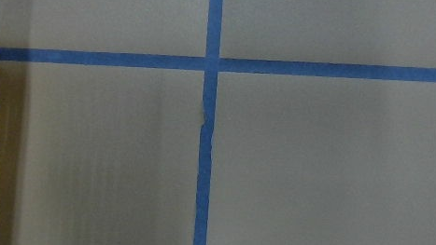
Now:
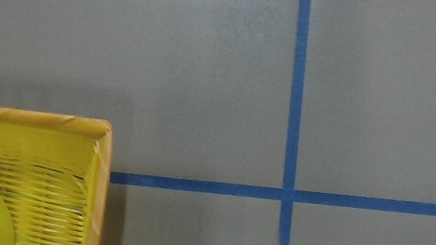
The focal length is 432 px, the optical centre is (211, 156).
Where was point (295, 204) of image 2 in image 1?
[220, 74]
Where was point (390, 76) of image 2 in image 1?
out of view
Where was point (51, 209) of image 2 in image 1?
out of view
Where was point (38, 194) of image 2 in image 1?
out of view
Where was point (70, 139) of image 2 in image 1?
out of view
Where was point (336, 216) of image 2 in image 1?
[266, 85]
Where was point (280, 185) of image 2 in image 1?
[203, 54]
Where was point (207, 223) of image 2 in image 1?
[122, 100]
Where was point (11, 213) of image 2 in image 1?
out of view
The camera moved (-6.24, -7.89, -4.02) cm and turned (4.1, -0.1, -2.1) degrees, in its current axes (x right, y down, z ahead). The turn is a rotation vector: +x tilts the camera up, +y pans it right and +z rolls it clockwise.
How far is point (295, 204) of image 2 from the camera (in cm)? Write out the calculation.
Same point in image 1: (220, 74)
Lens distortion: small
With the camera's turn undone = (220, 74) rotated by (-4.1, 0.1, 2.1) degrees = (223, 106)
Parallax in y = 106 - 204 = -98 px
Pixels from centre = 106 - 156 = -50 px
Depth = (focal length * move down - pixels from centre * move ahead) / parallax = (432 * (-7.89) - (-50) * (-4.02)) / (-98) = (-3408.48 - 201) / (-98) = -3609.48 / (-98) = 36.8 cm
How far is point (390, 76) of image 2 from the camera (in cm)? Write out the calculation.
Same point in image 1: out of view, so can't triangulate
Depth by eye: about 37.1 cm
